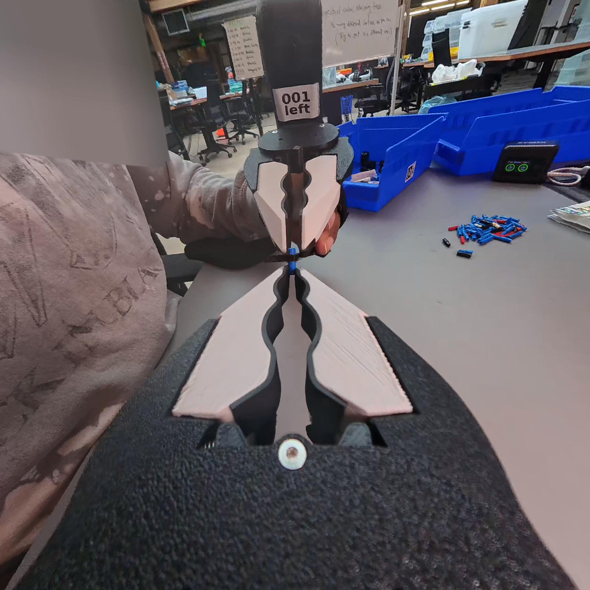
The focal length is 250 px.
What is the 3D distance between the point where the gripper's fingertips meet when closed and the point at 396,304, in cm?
16.6

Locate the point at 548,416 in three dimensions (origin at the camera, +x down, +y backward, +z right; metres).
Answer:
(0.085, -0.173, 0.177)

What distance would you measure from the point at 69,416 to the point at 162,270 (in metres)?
0.17

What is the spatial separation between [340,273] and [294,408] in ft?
0.61

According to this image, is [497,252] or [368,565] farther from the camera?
[497,252]

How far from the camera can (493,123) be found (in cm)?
44.2

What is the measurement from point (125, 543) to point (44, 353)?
215 mm

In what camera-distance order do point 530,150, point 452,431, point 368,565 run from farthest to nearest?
point 530,150 > point 452,431 > point 368,565

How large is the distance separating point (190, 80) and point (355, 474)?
22.362 ft

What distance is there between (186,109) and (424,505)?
16.484 feet

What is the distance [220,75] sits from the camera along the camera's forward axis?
493.4cm

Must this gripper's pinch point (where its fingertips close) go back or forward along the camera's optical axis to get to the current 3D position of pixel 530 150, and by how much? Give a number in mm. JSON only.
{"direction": "forward", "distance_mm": 264}

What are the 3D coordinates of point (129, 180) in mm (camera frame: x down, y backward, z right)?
(-137, -295, -197)

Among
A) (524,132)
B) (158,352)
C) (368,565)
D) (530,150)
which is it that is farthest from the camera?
(524,132)

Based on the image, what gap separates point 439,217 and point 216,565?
0.47 metres

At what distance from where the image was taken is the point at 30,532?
0.599 ft

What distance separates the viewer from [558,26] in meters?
4.05

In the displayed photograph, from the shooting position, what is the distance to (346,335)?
0.09 meters

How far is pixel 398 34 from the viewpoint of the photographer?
1783 millimetres

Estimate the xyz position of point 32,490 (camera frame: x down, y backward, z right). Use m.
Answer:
(0.145, -0.183, -0.195)

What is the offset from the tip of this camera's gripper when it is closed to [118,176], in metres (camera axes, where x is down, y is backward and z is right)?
(-0.118, -0.124, -0.198)

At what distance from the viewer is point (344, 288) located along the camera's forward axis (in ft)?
1.00

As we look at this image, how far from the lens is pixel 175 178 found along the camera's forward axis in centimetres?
37.6

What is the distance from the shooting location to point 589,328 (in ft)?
0.71

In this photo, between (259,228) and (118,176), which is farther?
(259,228)

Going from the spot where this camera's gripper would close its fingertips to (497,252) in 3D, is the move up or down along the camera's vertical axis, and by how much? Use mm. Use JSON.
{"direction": "up", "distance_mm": 40}

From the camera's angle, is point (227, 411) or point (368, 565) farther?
point (227, 411)
